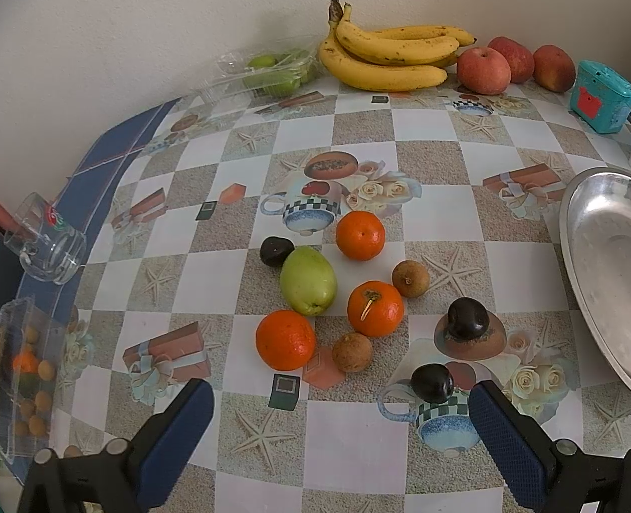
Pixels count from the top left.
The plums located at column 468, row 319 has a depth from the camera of 178 mm.
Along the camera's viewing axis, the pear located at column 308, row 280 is 204 mm out.
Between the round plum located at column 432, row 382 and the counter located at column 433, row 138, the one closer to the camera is the round plum.
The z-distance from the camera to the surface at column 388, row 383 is 186 mm.
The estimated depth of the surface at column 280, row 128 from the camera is 358 mm.
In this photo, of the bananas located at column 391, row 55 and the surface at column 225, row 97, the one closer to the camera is the bananas located at column 391, row 55.
